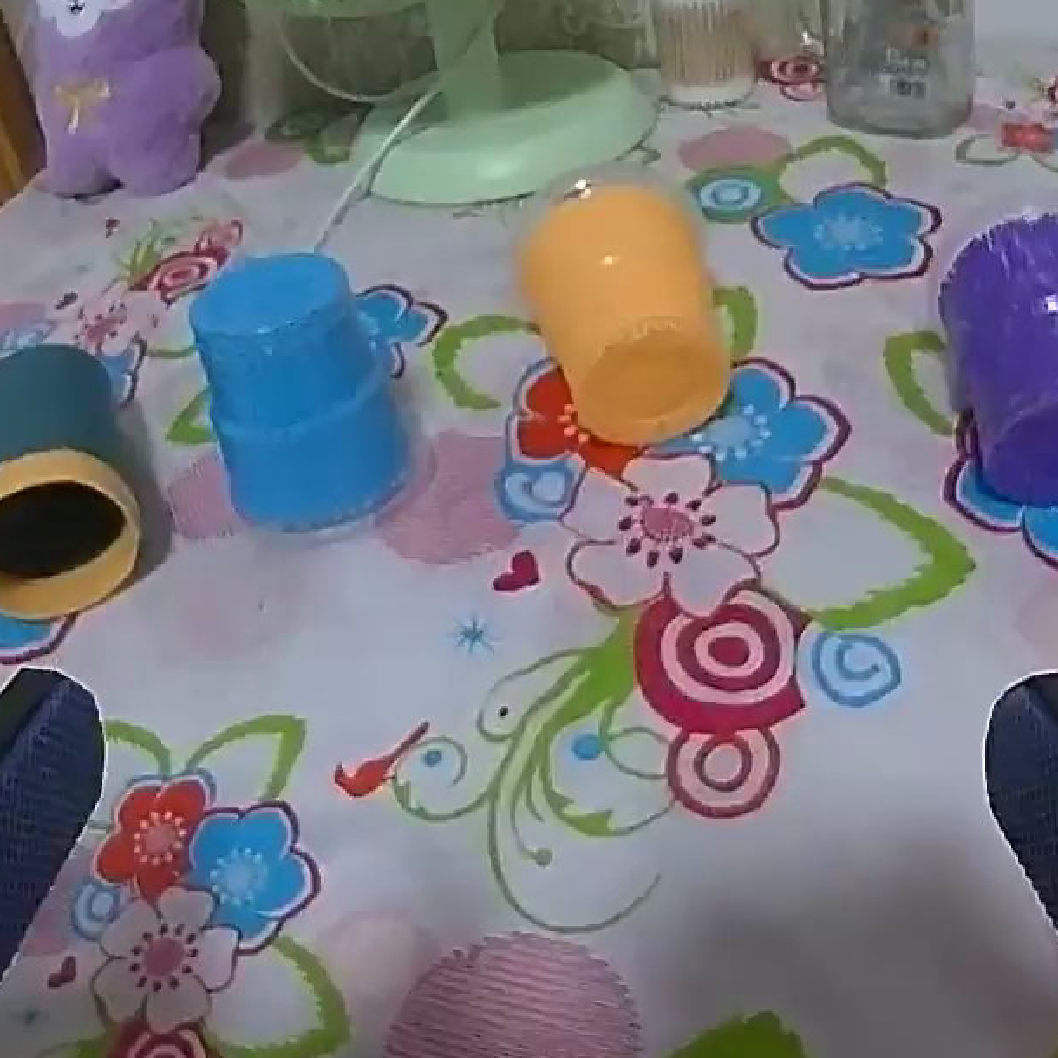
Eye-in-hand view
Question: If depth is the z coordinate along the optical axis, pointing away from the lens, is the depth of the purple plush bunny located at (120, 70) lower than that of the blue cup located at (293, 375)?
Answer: no

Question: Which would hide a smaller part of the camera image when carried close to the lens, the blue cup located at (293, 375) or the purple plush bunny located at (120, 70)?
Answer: the blue cup

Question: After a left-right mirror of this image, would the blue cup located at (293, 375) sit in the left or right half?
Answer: right

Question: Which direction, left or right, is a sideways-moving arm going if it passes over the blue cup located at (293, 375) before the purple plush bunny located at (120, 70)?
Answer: left

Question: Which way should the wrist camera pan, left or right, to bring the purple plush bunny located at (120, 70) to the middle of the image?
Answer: left

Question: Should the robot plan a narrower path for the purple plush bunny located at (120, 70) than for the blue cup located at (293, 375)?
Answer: no

